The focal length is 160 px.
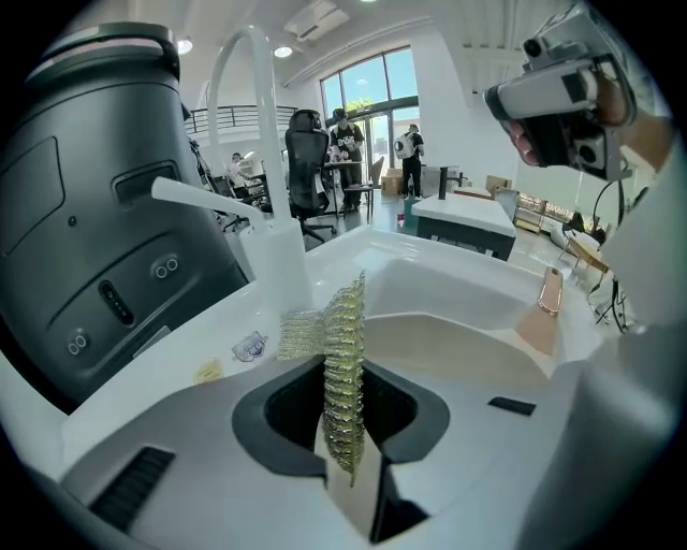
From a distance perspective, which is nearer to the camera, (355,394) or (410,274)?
(355,394)

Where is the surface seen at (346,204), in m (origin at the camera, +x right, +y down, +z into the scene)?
(0.101, -1.072, 2.331)

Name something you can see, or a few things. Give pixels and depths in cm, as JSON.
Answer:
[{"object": "scrubber", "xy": [344, 364], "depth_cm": 8.4}]

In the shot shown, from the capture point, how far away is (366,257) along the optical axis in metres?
0.28

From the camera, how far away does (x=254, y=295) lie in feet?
0.65

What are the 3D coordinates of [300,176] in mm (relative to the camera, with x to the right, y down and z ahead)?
(-296, -741, 1087)

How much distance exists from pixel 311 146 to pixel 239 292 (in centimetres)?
126.7

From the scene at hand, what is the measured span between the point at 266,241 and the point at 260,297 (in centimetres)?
10.8

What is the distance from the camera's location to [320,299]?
210mm

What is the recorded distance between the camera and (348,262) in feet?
0.90

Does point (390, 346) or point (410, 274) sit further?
point (410, 274)

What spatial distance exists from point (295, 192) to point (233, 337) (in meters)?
1.22

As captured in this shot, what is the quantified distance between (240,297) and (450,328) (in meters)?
0.24

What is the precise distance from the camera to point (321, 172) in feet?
3.90

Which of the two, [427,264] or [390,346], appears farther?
[427,264]

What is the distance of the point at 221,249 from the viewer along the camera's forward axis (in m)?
0.33

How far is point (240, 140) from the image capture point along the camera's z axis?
10.920 feet

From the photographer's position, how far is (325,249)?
0.28m
